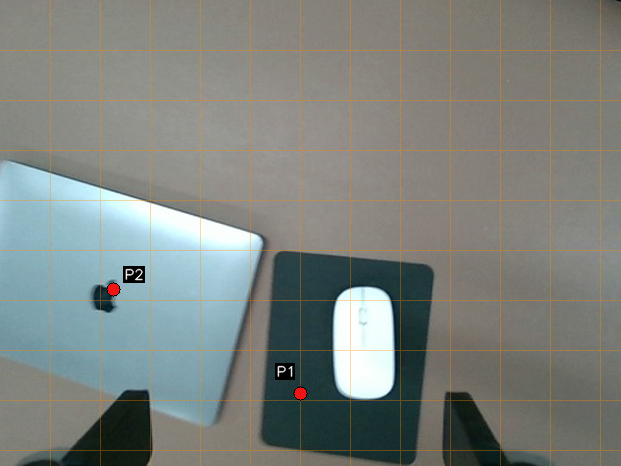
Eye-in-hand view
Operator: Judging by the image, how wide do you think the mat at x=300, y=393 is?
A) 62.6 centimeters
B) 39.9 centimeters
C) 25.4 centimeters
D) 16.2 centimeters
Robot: D) 16.2 centimeters
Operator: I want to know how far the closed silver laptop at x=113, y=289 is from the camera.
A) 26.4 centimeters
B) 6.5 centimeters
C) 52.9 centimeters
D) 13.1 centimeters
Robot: C) 52.9 centimeters
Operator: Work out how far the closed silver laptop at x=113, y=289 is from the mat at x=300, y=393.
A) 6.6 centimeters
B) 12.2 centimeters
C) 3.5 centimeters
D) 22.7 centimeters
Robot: D) 22.7 centimeters
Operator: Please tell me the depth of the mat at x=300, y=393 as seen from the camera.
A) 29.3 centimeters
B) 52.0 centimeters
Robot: B) 52.0 centimeters
